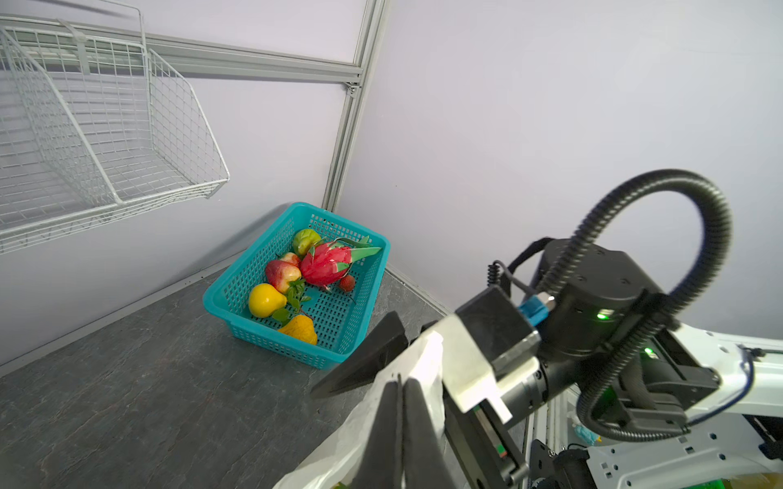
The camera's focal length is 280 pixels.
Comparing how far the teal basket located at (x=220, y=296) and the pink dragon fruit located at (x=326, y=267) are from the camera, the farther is the pink dragon fruit.
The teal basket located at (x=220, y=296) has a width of 10 in.
